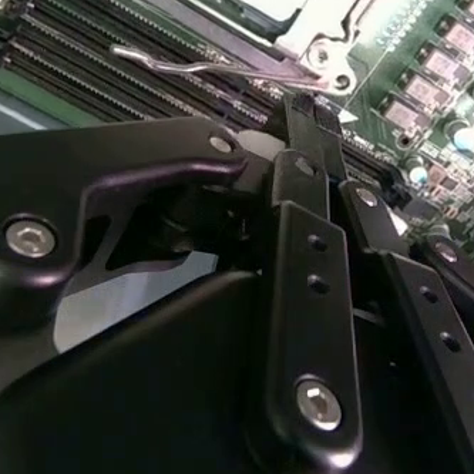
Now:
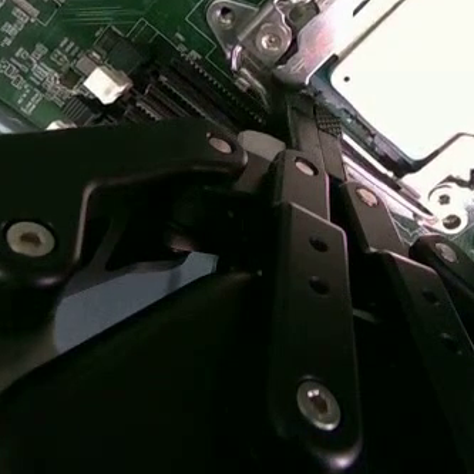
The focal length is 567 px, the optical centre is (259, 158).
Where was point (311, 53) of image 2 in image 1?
out of view
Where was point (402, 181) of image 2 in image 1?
[279, 46]
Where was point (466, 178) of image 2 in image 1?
[339, 35]
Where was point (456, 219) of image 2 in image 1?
[346, 80]
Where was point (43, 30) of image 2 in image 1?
out of view
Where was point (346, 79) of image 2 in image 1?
out of view
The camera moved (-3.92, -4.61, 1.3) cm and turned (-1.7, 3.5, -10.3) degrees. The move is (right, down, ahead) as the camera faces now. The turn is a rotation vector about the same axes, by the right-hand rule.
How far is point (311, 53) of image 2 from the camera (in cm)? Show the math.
Match in image 1: out of view, so can't triangulate
Depth ≈ 14.4 cm
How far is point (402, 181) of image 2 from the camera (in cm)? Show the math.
Match in image 1: (279, 46)
Lens distortion: small
With the camera's turn undone = (279, 46) rotated by (1.7, -3.5, 10.3) degrees = (266, 31)
Parallax in y = 31 - 181 = -150 px
Pixels from centre = 31 - 158 = -127 px
Depth = (focal length × move down - pixels from centre × move ahead) / parallax = (567 × (-4.61) - (-127) × 1.3) / (-150) = (-2613.87 - (-165.1)) / (-150) = -2448.77 / (-150) = 16.3 cm
